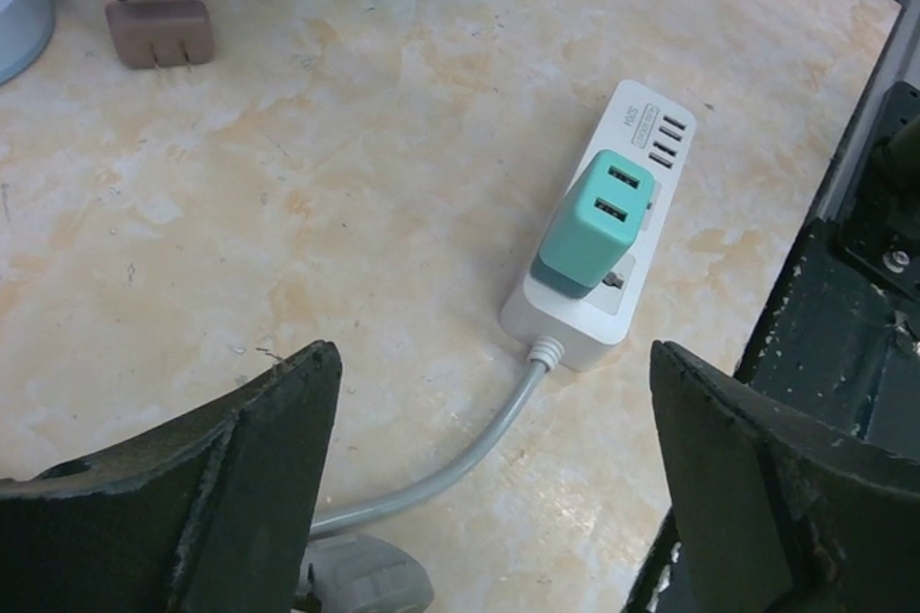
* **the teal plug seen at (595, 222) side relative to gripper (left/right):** right
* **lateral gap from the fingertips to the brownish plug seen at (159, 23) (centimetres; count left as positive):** 14.7
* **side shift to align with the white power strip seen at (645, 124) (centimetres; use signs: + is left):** -7.9
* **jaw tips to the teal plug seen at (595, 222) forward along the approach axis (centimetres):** 7.0
